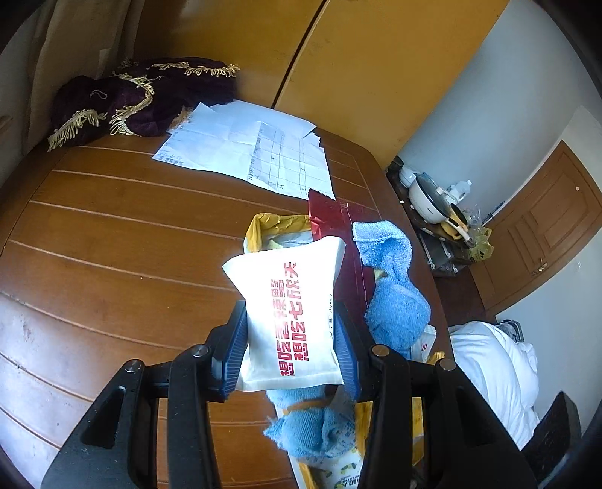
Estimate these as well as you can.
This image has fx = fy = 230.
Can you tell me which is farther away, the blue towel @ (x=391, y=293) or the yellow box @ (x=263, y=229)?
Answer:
The yellow box
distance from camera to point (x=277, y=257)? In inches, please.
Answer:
4.6 inches
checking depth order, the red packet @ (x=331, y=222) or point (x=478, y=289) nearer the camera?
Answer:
The red packet @ (x=331, y=222)
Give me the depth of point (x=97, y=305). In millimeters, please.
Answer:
151 millimeters
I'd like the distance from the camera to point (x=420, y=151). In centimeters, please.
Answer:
126.1 centimeters
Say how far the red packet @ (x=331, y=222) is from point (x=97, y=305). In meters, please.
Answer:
0.230 meters
